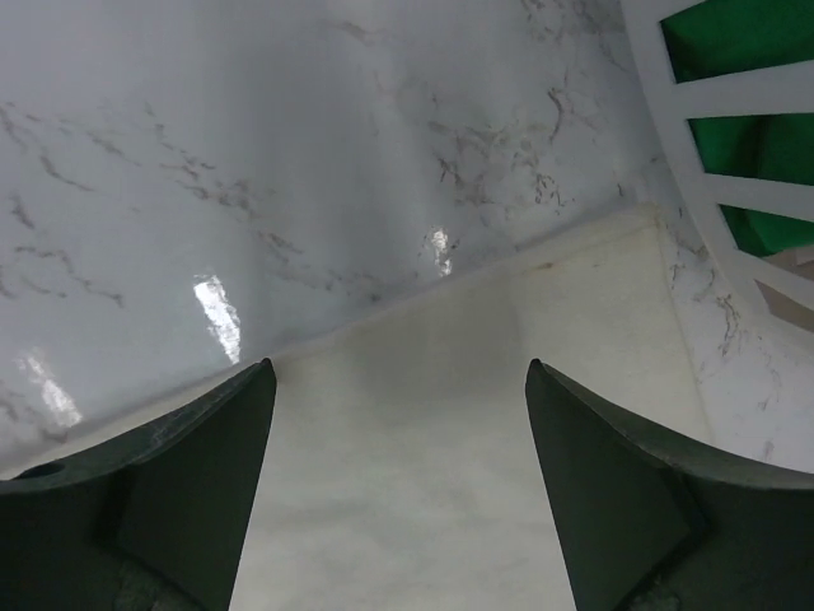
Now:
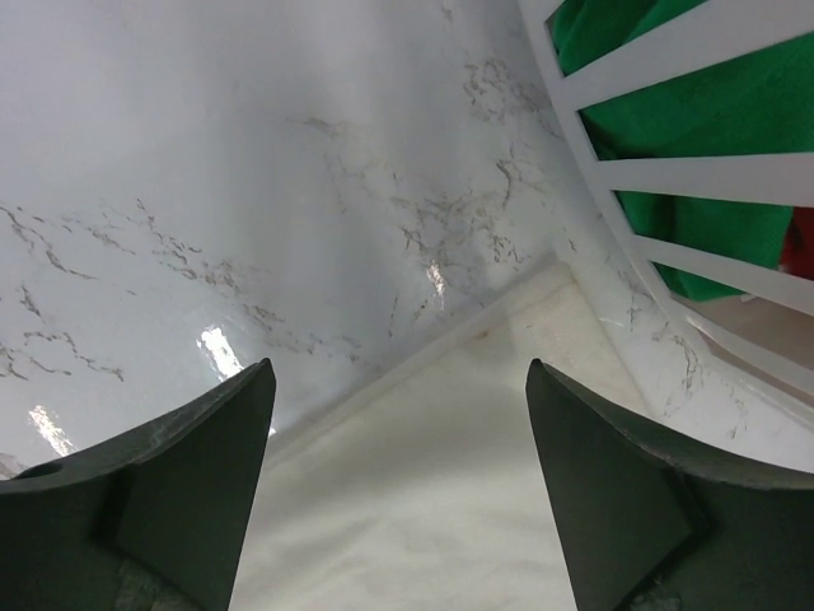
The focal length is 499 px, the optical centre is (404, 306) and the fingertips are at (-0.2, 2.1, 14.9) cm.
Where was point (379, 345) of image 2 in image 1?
[403, 285]
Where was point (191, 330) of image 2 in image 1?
[198, 256]
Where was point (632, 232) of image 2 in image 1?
[702, 170]
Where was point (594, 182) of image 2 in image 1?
[663, 113]
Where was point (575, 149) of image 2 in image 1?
[644, 74]
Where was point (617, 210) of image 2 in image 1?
[688, 145]
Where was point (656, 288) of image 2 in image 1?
[716, 238]
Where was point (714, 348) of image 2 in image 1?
[769, 305]
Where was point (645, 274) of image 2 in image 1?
[704, 222]
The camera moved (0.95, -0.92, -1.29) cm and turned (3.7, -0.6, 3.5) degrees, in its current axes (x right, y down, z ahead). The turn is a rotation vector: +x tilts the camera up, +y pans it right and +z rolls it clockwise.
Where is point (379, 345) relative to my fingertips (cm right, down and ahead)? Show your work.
Same point in image 1: (403, 285)
Lens distortion: small
Corrected for the turn = (403, 285) rotated by (-3.7, 0.6, -3.5) degrees = (408, 317)
Disparity in x = 408 - 379 = 29 px
Pixels from centre = 408 - 404 = 4 px
Depth = (focal length × move right - pixels from centre × move ahead) / disparity = (499 × 0.95 - 4 × (-1.29)) / 29 = (474.05 - (-5.16)) / 29 = 479.21 / 29 = 16.5 cm
Right of the camera = (x - centre x) × depth / focal length = (379 - 404) × 16.5 / 499 = -0.8 cm
Down from the camera = (y - centre y) × depth / focal length = (345 - 306) × 16.5 / 499 = 1.3 cm
Offset = (right, down, depth) - fingertips = (-0.8, 1.3, 16.5) - (-0.2, 2.1, 14.9) = (-0.6, -0.8, 1.6) cm
If I closed now, would that point be between the fingertips? no
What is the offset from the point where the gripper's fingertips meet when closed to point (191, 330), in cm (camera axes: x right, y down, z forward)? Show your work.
Same point in image 1: (198, 256)
Lens distortion: small
Corrected for the turn = (198, 256) rotated by (-3.7, 0.6, -3.5) degrees = (203, 301)
Disparity in y = 301 - 330 = -29 px
Pixels from centre = 301 - 306 = -5 px
Depth = (focal length × move down - pixels from centre × move ahead) / disparity = (499 × (-0.92) - (-5) × (-1.29)) / (-29) = (-459.08 - 6.45) / (-29) = -465.53 / (-29) = 16.1 cm
Right of the camera = (x - centre x) × depth / focal length = (191 - 404) × 16.1 / 499 = -6.9 cm
Down from the camera = (y - centre y) × depth / focal length = (330 - 306) × 16.1 / 499 = 0.8 cm
Offset = (right, down, depth) - fingertips = (-6.9, 0.8, 16.1) - (-0.2, 2.1, 14.9) = (-6.7, -1.3, 1.2) cm
If I closed now, would that point be between the fingertips? no
